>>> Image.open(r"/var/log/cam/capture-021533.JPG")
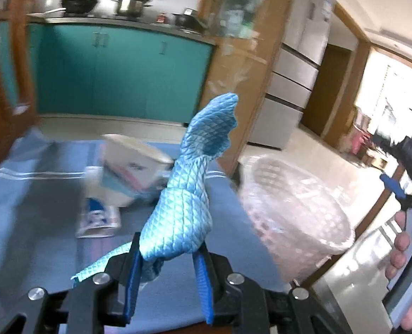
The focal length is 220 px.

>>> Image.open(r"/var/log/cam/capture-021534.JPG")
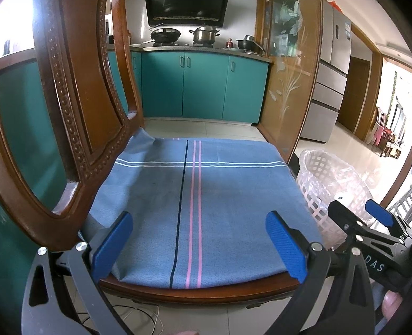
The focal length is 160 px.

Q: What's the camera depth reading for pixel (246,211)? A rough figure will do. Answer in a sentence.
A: The estimated depth of pixel (246,211) from the camera is 1 foot.
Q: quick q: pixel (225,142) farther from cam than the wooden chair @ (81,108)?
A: yes
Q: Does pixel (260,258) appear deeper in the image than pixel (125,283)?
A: yes
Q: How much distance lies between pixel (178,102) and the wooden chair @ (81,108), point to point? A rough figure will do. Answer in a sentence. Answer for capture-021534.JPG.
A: distance from pixel (178,102) to the wooden chair @ (81,108) is roughly 5 feet
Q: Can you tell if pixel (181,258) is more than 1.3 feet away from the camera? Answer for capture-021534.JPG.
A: no
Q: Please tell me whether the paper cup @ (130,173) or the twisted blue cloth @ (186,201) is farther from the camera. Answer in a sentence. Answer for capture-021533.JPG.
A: Comparing the paper cup @ (130,173) with the twisted blue cloth @ (186,201), the object at greater depth is the paper cup.
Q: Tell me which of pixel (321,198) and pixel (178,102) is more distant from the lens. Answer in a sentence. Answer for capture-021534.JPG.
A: Of the two, pixel (321,198) and pixel (178,102), the farther is pixel (178,102).
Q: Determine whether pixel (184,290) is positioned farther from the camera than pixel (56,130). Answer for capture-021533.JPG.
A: no
